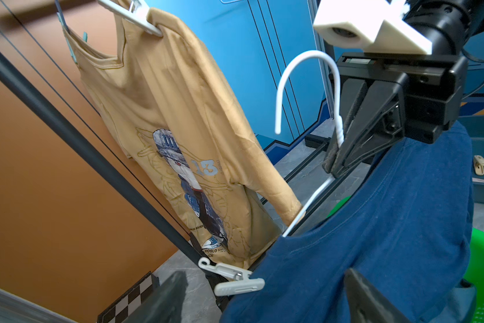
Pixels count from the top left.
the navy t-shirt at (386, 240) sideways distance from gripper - Right 0.134 m.
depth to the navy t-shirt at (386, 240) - 0.218 m.
